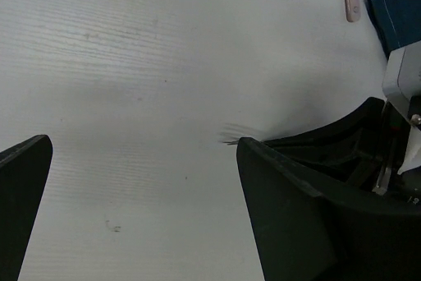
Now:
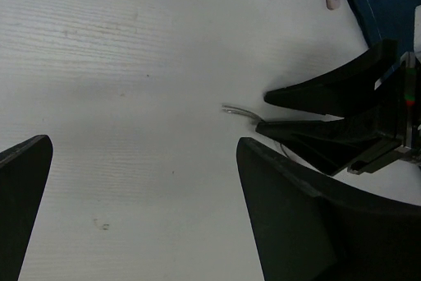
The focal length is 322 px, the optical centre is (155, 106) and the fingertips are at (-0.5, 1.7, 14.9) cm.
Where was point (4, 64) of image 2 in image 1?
[27, 64]
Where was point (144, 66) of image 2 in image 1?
[162, 71]
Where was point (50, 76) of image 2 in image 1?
[70, 77]
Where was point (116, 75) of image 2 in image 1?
[135, 79]
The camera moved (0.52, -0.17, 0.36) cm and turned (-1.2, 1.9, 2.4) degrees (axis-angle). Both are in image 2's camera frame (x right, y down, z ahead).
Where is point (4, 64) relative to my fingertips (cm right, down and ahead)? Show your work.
Same point in image 1: (27, 64)
Lens distortion: small
Corrected for the turn = (27, 64) rotated by (1.2, -1.9, -2.4) degrees = (12, 62)
Shift in x = 12 - 4 = 8 px, too small to triangulate
Depth: about 27.7 cm
Right of the camera = (x - centre x) * depth / focal length = (4 - 155) * 27.7 / 322 = -13.0 cm
Down from the camera = (y - centre y) * depth / focal length = (64 - 106) * 27.7 / 322 = -3.6 cm
Offset = (right, down, depth) - fingertips = (-13.0, -3.6, 27.7) - (-0.5, 1.7, 14.9) = (-12.5, -5.3, 12.8) cm
Between the fingers? no
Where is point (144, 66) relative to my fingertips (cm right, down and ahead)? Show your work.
Same point in image 1: (162, 71)
Lens distortion: small
Corrected for the turn = (162, 71) rotated by (1.2, -1.9, -2.4) degrees = (150, 64)
Shift in x = 150 - 144 = 6 px, too small to triangulate
Depth: about 30.2 cm
Right of the camera = (x - centre x) * depth / focal length = (144 - 155) * 30.2 / 322 = -1.0 cm
Down from the camera = (y - centre y) * depth / focal length = (66 - 106) * 30.2 / 322 = -3.8 cm
Offset = (right, down, depth) - fingertips = (-1.0, -3.8, 30.2) - (-0.5, 1.7, 14.9) = (-0.5, -5.5, 15.3) cm
Between the fingers? no
